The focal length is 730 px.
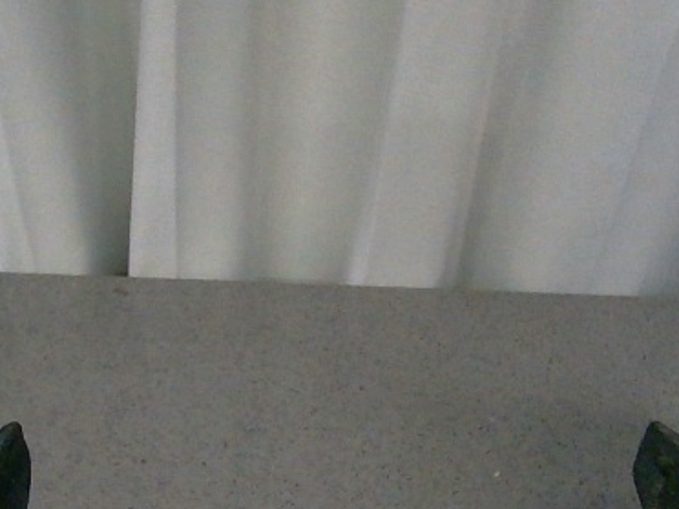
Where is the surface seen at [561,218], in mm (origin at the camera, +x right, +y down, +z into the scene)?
(192, -31, 664)

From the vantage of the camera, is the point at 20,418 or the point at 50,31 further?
the point at 50,31

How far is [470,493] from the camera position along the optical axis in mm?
458

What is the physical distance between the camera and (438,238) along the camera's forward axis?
66.7cm

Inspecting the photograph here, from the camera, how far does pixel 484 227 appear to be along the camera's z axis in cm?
67.7

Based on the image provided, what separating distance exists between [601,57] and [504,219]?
153 millimetres

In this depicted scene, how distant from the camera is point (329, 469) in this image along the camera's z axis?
1.522 feet

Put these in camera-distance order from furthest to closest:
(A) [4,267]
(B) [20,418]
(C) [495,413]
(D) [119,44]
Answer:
(A) [4,267]
(D) [119,44]
(C) [495,413]
(B) [20,418]

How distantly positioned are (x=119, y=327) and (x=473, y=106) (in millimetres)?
341

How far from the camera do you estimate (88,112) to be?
59.5cm

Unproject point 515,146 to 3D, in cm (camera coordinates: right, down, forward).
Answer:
(14.6, -8.9, 63.5)

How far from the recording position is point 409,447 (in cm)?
49.1

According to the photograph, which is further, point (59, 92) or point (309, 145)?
point (309, 145)

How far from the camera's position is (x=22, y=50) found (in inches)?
21.12

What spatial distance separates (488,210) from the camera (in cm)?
66.7

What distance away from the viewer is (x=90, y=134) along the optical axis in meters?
0.604

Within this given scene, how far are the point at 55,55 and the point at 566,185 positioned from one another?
0.433m

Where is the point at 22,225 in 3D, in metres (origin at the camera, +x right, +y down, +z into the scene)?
(-0.281, -0.027, 0.624)

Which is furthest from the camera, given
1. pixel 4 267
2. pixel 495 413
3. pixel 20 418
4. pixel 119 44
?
pixel 4 267

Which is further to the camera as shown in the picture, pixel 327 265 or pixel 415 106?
pixel 327 265

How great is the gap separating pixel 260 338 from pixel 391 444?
15.5cm

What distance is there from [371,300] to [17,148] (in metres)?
0.330

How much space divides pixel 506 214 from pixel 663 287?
7.26 inches
